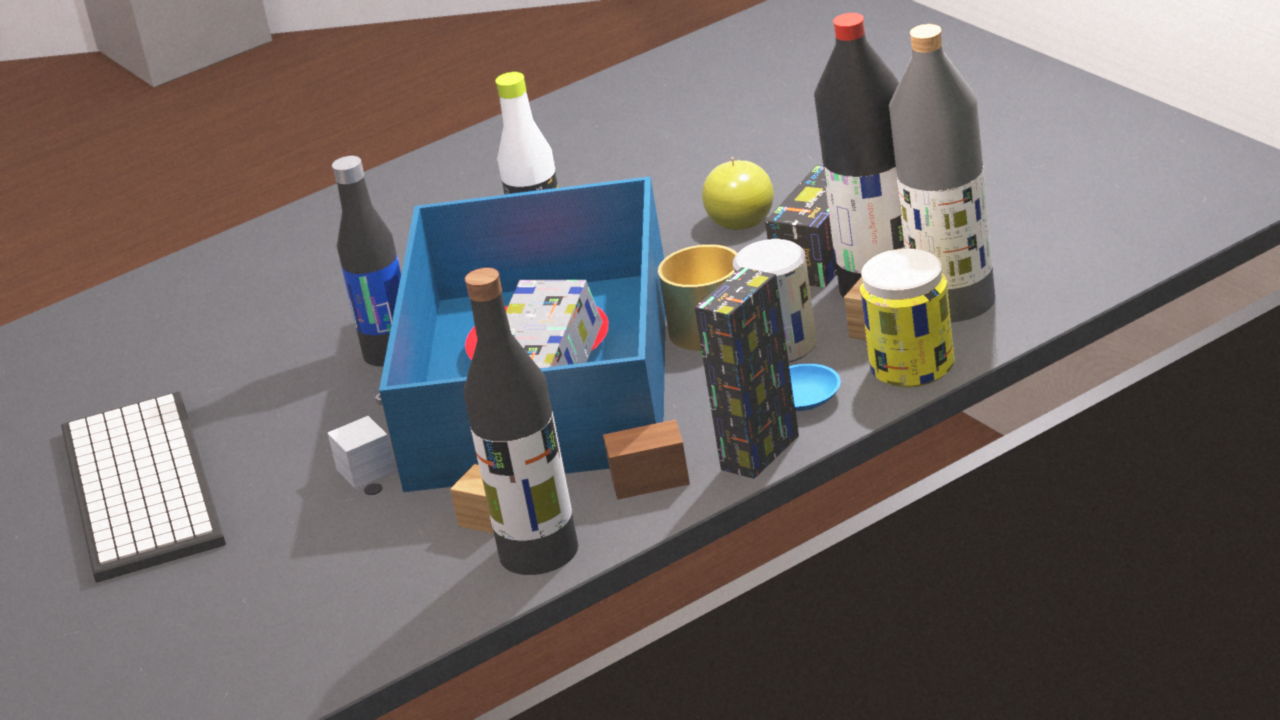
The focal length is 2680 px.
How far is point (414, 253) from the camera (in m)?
2.849
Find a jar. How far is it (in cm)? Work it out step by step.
Pixel: (907, 318)
Opposite edges: (899, 250), (916, 386)
Apparent span = √((916 − 899)² + (386 − 250)²) = 137 px
Actual span ≈ 13.6 cm
Depth = focal length × actual span / apparent span = 2680 × 13.6 / 137 = 266.0 cm
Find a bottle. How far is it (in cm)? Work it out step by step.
Pixel: (366, 261)
Opposite edges: (341, 267), (396, 254)
Apparent span = √((396 − 341)² + (267 − 254)²) = 57 px
Actual span ≈ 6.0 cm
Depth = focal length × actual span / apparent span = 2680 × 6.0 / 57 = 282.1 cm
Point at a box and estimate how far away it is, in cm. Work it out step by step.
Pixel: (747, 371)
Opposite edges: (733, 274), (761, 471)
Apparent span = √((761 − 733)² + (471 − 274)²) = 199 px
Actual span ≈ 19.7 cm
Depth = focal length × actual span / apparent span = 2680 × 19.7 / 199 = 265.3 cm
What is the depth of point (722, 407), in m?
2.559
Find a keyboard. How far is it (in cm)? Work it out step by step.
Pixel: (140, 487)
Opposite edges: (78, 503), (202, 468)
Apparent span = √((202 − 78)² + (503 − 468)²) = 129 px
Actual span ≈ 12.8 cm
Depth = focal length × actual span / apparent span = 2680 × 12.8 / 129 = 265.9 cm
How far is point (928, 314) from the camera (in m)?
2.638
